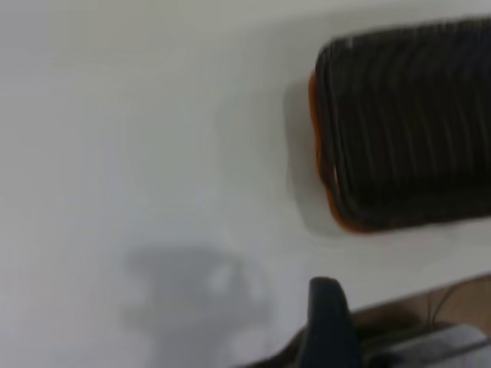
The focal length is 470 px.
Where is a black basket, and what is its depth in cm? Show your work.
Position in the image: (403, 95)
Edge pixels: (401, 29), (411, 225)
Size in pixels = sqrt((411 - 401)**2 + (225 - 29)**2) = 196 px
Real size ~ 21.0 cm
Distance from the camera = focal length * real size / size in pixels = 470 * 21.0 / 196 = 50.4 cm
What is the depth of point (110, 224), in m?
0.549
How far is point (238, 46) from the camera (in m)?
0.597
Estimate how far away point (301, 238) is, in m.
0.567
